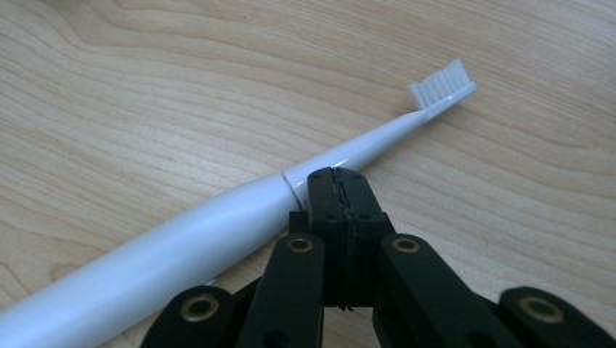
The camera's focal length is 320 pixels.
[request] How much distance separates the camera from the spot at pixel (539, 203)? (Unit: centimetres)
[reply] It's roughly 11.6 cm from the lens.
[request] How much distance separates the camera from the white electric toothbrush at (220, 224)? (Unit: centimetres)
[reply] It's roughly 9.0 cm from the lens.
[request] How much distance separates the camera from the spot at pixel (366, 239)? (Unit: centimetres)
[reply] It's roughly 7.7 cm from the lens.
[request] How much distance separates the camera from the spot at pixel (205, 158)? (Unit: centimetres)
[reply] It's roughly 12.9 cm from the lens.
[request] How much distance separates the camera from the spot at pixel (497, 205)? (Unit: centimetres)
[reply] It's roughly 11.7 cm from the lens.
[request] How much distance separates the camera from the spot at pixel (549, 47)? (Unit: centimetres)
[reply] It's roughly 13.7 cm from the lens.
